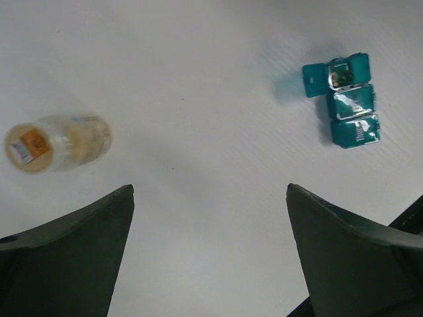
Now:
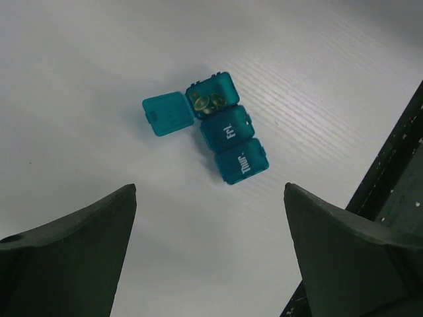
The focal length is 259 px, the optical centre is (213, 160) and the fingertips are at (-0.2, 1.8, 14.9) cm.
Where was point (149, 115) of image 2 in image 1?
[306, 78]
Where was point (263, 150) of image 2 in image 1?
[378, 125]
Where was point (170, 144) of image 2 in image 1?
[296, 106]
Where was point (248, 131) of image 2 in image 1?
[371, 107]
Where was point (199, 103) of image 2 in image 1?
[333, 76]
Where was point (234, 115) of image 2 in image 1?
[363, 91]
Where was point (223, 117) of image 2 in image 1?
[352, 92]
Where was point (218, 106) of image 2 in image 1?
[346, 81]
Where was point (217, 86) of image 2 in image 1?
[352, 64]
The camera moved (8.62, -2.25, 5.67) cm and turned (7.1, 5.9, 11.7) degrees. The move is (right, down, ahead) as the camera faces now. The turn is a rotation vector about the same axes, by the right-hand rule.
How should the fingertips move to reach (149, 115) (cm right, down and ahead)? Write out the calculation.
In image 1: (306, 78)
Lens distortion: small
Without the rotation = (306, 78) rotated by (-7.1, -5.9, -11.7) degrees = (260, 100)
Disparity in x = 260 − 149 = 111 px
Pixels from centre = 260 − 213 = 47 px
Depth = (focal length × move right − pixels from centre × move ahead) ÷ disparity = (259 × 8.62 − 47 × 5.67) ÷ 111 = (2232.58 − 266.49) ÷ 111 = 1966.09 ÷ 111 = 17.7 cm
Right of the camera = (x − centre x) × depth ÷ focal length = (149 − 213) × 17.7 ÷ 259 = -4.4 cm
Down from the camera = (y − centre y) × depth ÷ focal length = (115 − 160) × 17.7 ÷ 259 = -3.1 cm
From the fingertips = (right, down, depth) − fingertips = (-4.4, -3.1, 17.7) − (-0.2, 1.8, 14.9) = (-4.2, -4.9, 2.8) cm
Between the fingers? no
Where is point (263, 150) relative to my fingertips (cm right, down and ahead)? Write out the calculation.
In image 1: (378, 125)
Lens distortion: small
Without the rotation = (378, 125) rotated by (-7.1, -5.9, -11.7) degrees = (334, 130)
Disparity in x = 334 − 263 = 71 px
Pixels from centre = 334 − 213 = 121 px
Depth = (focal length × move right − pixels from centre × move ahead) ÷ disparity = (259 × 8.62 − 121 × 5.67) ÷ 71 = (2232.58 − 686.07) ÷ 71 = 1546.51 ÷ 71 = 21.8 cm
Right of the camera = (x − centre x) × depth ÷ focal length = (263 − 213) × 21.8 ÷ 259 = 4.2 cm
Down from the camera = (y − centre y) × depth ÷ focal length = (150 − 160) × 21.8 ÷ 259 = -0.8 cm
From the fingertips = (right, down, depth) − fingertips = (4.2, -0.8, 21.8) − (-0.2, 1.8, 14.9) = (4.4, -2.6, 6.9) cm
Between the fingers? no
